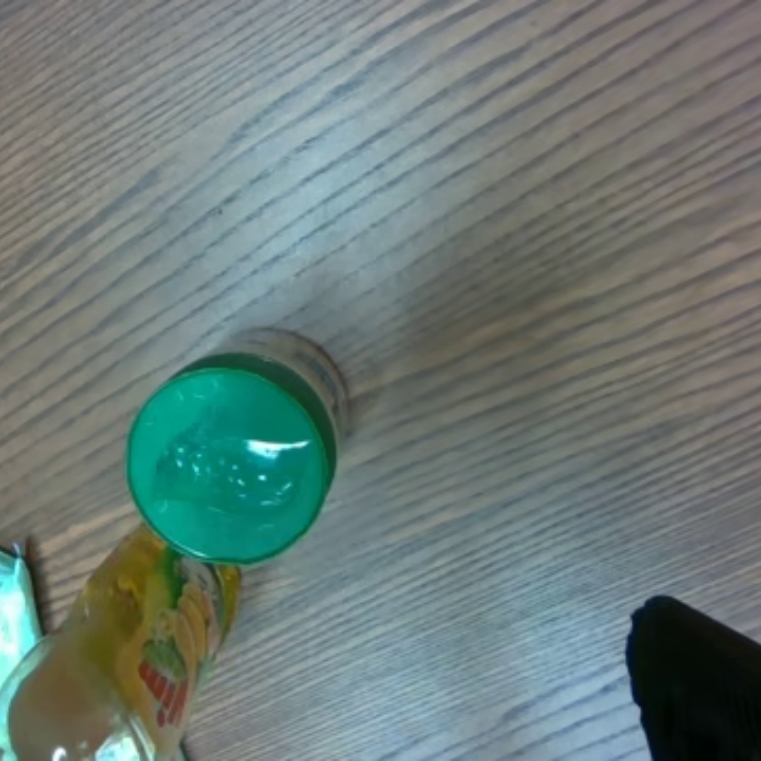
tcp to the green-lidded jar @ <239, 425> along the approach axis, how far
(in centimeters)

11.2 cm.

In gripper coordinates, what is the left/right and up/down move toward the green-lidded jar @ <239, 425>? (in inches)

Left 0.8 in and down 1.1 in.

